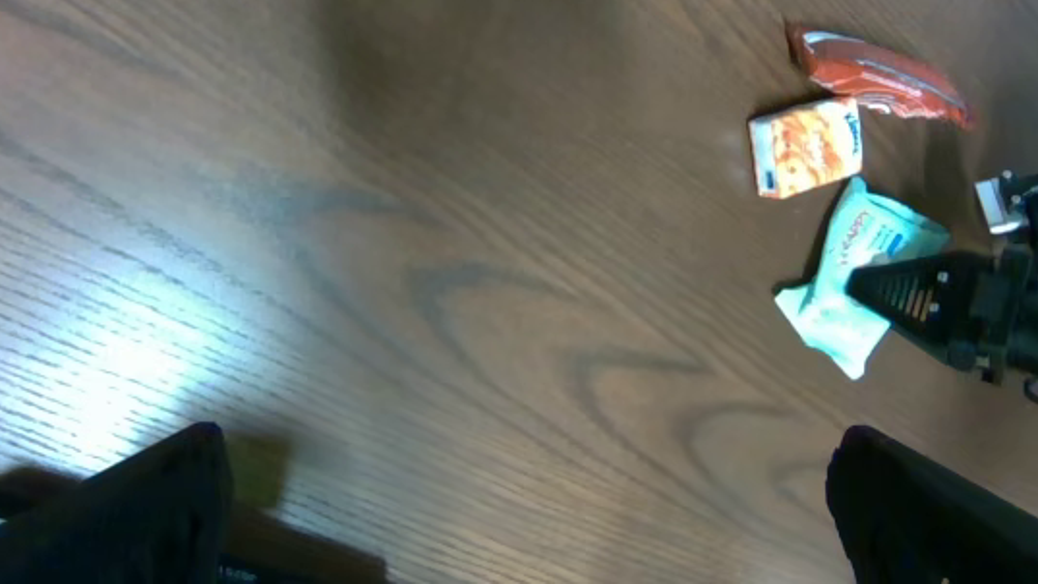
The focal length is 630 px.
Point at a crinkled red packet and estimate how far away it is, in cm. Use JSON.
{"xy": [865, 72], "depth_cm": 42.8}
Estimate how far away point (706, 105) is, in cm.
40.8
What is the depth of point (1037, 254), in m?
0.380
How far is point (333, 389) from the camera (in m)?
0.341
